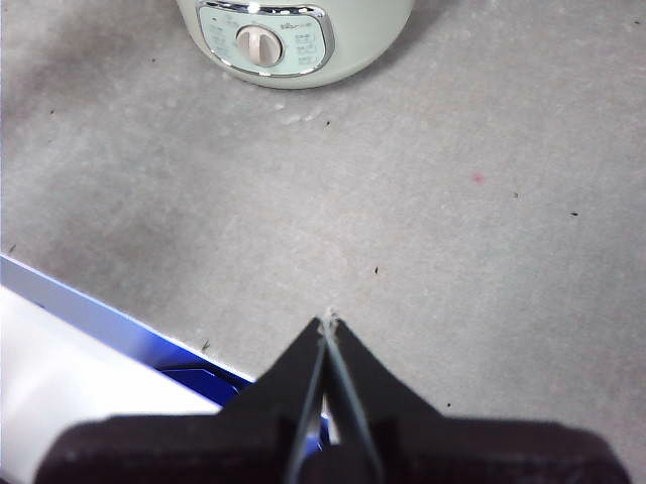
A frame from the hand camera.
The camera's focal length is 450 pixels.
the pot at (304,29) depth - 38.1 centimetres.
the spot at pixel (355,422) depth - 8.5 centimetres.
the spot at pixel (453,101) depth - 46.4 centimetres.
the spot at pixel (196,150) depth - 46.2 centimetres.
